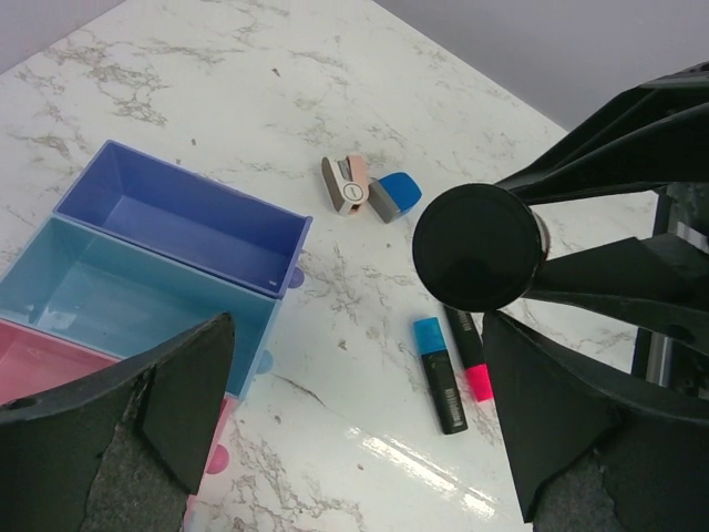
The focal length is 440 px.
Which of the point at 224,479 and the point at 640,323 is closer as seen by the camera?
the point at 640,323

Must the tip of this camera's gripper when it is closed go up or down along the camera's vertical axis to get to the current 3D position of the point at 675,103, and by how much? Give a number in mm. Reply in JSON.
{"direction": "up", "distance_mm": 73}

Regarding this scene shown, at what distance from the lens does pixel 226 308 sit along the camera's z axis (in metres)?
0.352

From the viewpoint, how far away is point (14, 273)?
10.77 inches

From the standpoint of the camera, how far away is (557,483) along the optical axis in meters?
0.093

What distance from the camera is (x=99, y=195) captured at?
34.4 cm

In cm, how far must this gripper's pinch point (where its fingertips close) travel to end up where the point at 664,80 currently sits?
13.9

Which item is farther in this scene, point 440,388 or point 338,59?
point 338,59

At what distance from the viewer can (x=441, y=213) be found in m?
0.143

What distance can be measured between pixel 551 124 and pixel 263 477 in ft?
1.932

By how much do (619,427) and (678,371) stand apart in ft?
1.769

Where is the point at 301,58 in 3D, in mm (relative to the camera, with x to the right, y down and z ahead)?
(-72, -254, 525)

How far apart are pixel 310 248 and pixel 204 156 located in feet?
0.461

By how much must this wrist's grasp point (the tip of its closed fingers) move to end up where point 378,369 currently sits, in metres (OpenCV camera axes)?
(0.017, 0.074, 0.246)

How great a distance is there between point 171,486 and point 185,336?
0.037 meters

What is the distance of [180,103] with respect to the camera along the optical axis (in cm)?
44.6

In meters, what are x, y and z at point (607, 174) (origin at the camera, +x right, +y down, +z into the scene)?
(0.080, -0.030, 0.140)

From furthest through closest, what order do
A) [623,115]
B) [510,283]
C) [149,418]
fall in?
[623,115] → [510,283] → [149,418]

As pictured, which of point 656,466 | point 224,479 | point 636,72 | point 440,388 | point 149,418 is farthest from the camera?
point 636,72

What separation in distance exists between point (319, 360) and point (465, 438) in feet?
0.497

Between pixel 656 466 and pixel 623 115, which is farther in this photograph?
pixel 623 115

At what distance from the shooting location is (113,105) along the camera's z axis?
421mm

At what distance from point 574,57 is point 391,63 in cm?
27.2

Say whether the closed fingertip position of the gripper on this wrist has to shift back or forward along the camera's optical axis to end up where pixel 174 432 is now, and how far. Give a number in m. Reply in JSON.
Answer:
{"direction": "back", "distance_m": 0.046}

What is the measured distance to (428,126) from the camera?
544 millimetres

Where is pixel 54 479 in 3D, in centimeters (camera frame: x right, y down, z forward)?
(-4.6, 3.2, 6.4)

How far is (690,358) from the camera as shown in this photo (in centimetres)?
50.4
